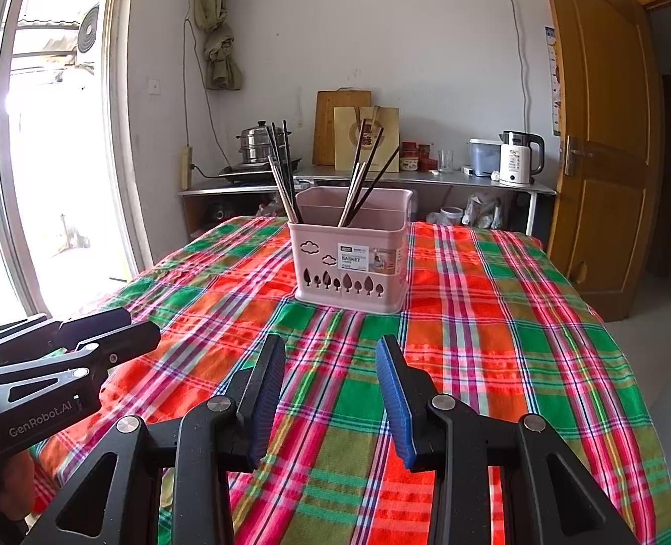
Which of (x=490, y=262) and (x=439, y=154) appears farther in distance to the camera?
(x=439, y=154)

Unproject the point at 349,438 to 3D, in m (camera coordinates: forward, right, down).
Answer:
(0.224, 0.012, 0.134)

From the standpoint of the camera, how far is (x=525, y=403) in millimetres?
230

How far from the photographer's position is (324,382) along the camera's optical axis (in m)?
0.283

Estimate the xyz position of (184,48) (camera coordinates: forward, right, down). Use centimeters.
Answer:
(120.0, -80.8, -121.0)

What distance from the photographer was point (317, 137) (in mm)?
1624

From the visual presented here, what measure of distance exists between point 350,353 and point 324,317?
0.072 metres

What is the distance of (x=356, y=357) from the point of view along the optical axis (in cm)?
31.4

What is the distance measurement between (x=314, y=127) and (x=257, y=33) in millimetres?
752

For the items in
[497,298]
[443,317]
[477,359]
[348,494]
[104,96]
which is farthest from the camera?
[104,96]

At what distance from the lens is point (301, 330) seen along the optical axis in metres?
0.359

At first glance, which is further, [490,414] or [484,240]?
[484,240]

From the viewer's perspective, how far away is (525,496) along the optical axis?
0.045 metres

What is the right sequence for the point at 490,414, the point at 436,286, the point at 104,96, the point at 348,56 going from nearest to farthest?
the point at 490,414 < the point at 436,286 < the point at 104,96 < the point at 348,56

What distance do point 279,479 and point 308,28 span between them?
1969 millimetres

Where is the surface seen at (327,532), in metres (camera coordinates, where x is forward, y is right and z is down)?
(0.151, -0.004, 0.172)

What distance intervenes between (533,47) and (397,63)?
2.738 feet

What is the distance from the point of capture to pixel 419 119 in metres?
1.497

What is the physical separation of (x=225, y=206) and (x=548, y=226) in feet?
5.418

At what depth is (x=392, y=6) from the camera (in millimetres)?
1230

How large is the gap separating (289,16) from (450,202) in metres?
1.475

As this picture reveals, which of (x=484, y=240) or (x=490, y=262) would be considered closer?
(x=490, y=262)

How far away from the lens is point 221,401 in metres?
0.075
